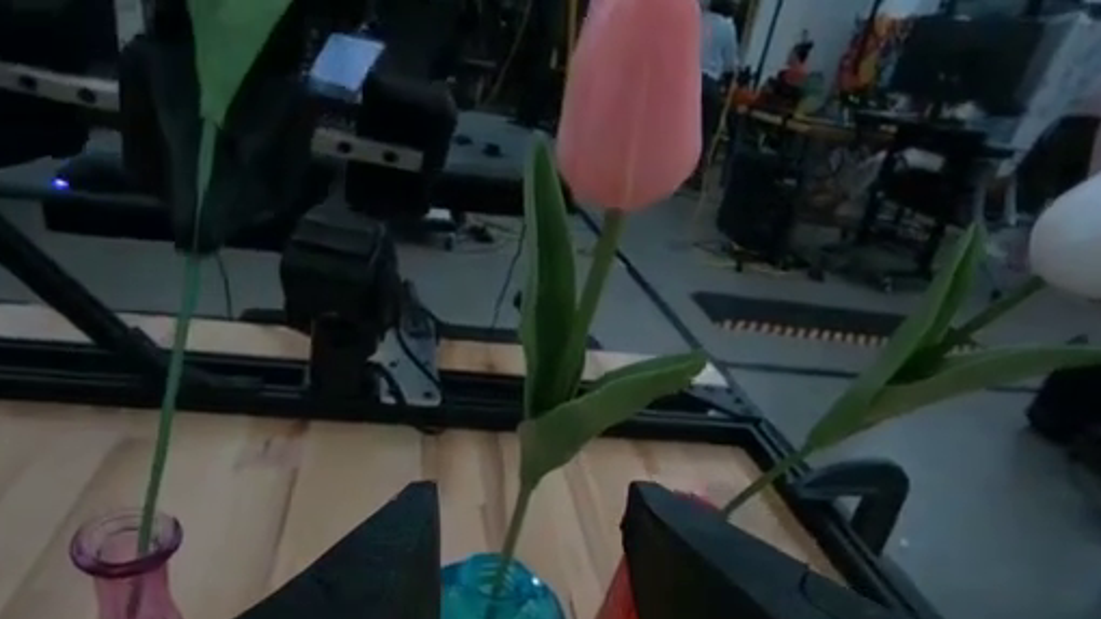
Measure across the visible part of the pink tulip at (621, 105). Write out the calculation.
Physical size ≈ 2.5 cm
Endpoints: (564, 105), (700, 105)
Apparent size = 700 − 564 = 136 px
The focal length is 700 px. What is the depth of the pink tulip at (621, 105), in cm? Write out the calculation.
Depth = focal length × physical size ÷ apparent size = 700 × 2.5 ÷ 136 = 12.9 cm
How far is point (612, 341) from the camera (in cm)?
293.3
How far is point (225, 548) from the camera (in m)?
0.438
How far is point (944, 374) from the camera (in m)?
0.230
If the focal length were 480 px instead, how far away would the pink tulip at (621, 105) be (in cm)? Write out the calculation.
Depth = focal length × physical size ÷ apparent size = 480 × 2.5 ÷ 136 = 8.8 cm
